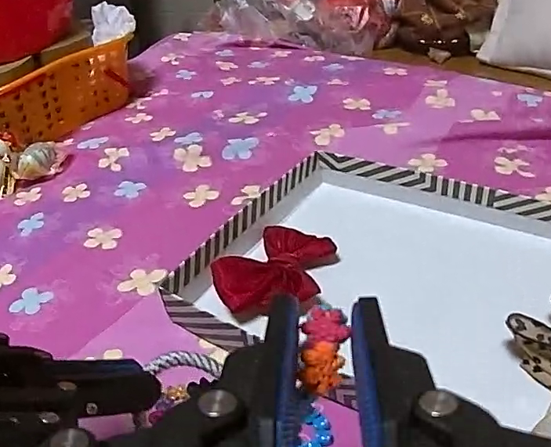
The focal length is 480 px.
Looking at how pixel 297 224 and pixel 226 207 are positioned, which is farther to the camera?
pixel 226 207

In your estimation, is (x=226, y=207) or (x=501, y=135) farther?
(x=501, y=135)

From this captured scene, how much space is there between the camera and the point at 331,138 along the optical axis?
0.557 meters

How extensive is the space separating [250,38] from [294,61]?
0.570 ft

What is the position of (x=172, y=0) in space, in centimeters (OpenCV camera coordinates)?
(-42.1, -86.4, 170.5)

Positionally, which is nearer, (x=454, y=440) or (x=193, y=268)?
(x=454, y=440)

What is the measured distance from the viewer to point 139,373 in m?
0.198

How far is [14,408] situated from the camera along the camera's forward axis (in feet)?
0.456

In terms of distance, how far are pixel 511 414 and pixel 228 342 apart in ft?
0.615

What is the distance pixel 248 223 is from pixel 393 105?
0.344 metres

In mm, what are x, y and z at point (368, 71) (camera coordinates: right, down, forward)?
(156, -257, 771)

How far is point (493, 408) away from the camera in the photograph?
256mm

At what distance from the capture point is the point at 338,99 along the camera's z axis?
2.223 feet

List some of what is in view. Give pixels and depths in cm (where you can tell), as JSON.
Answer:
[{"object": "orange basket", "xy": [44, 98], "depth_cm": 63.5}, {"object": "multicoloured flower-bead bracelet", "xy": [322, 348]}]

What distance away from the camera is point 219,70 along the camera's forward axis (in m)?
0.842

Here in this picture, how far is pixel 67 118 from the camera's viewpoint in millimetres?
691

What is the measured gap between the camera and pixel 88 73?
0.680 metres

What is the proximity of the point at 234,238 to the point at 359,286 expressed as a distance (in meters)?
0.110
